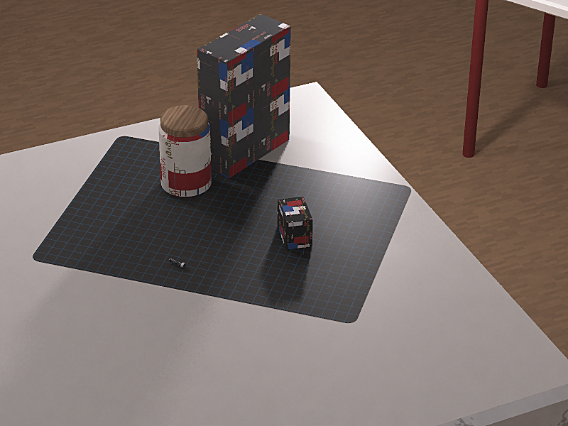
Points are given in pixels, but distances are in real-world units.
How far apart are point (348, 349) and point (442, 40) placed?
209.9 centimetres

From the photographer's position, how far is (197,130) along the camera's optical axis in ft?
8.047

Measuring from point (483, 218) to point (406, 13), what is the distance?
0.943 m

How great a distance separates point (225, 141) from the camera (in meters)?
2.526

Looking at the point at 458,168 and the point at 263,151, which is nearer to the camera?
the point at 263,151

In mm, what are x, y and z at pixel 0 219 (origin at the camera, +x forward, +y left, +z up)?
(2469, 436, -10)

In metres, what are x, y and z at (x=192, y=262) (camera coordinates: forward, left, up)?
(2.384, 0.136, -0.073)

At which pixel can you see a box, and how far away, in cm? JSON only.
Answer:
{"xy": [246, 92], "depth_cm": 250.7}

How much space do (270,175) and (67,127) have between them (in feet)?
4.513

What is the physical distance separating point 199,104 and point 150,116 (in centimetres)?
137.6

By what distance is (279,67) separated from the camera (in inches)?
100.42

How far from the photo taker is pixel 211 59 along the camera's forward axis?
2.457 metres

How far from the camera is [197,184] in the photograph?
98.56 inches

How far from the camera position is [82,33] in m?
4.215

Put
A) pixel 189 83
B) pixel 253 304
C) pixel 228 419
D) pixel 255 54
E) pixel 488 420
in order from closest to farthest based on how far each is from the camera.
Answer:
pixel 488 420 → pixel 228 419 → pixel 253 304 → pixel 255 54 → pixel 189 83

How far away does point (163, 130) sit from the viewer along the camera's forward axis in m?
2.463

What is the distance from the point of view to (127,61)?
4.100m

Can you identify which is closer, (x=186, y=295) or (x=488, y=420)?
(x=488, y=420)
